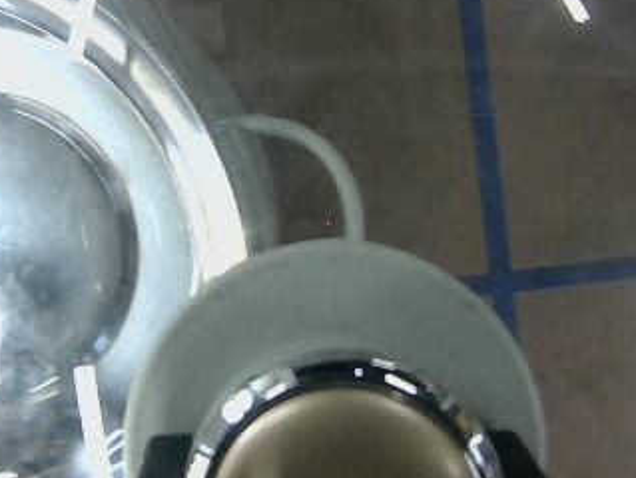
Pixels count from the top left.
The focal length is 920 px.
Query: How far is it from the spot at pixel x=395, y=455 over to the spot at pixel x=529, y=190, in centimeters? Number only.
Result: 29.5
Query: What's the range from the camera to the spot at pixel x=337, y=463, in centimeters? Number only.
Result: 13.2
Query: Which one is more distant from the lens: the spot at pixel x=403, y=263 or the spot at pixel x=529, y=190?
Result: spot at pixel x=529, y=190
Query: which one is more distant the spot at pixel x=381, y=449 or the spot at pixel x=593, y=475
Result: spot at pixel x=593, y=475
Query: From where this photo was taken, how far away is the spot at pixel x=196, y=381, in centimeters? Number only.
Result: 15.3
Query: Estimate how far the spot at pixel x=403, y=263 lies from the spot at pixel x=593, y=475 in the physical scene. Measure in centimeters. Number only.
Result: 31.8
